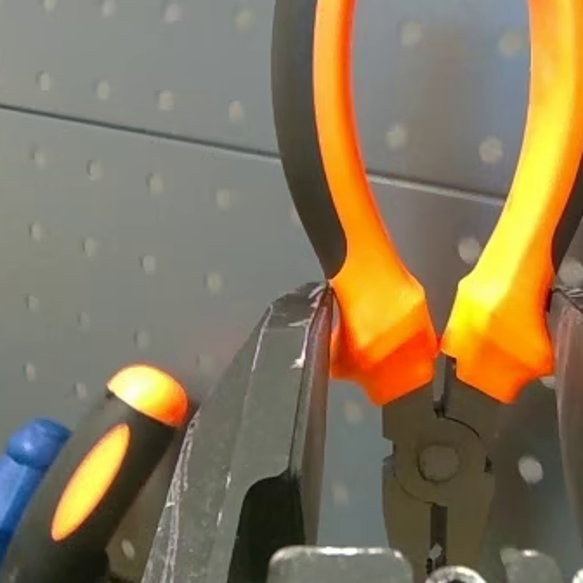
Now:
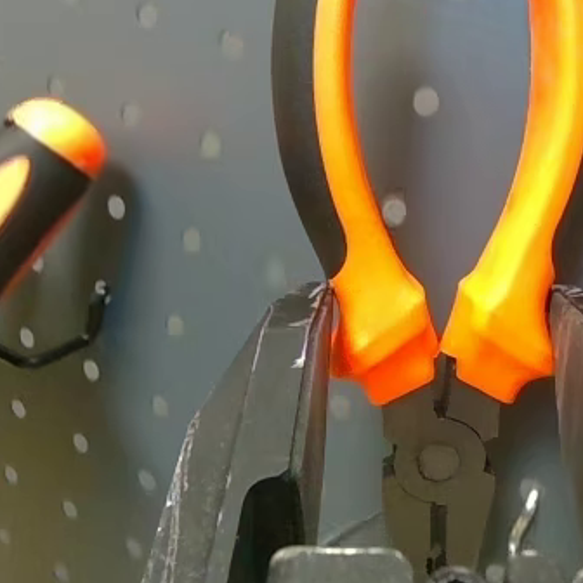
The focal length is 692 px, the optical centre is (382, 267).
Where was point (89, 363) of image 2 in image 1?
hidden
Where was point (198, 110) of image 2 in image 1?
hidden
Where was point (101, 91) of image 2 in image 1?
[179, 342]
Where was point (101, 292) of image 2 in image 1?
hidden
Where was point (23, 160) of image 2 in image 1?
[124, 428]
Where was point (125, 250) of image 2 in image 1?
hidden
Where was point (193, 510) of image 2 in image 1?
on the gripper
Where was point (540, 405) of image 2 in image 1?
out of view
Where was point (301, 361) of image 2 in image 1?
on the gripper
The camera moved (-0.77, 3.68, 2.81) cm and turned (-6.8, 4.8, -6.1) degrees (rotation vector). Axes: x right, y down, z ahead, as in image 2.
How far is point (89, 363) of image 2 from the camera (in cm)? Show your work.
In image 1: hidden, so can't triangulate
Estimated depth ~ 20.2 cm
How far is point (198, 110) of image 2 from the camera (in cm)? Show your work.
In image 1: hidden, so can't triangulate
Estimated depth ~ 17.1 cm
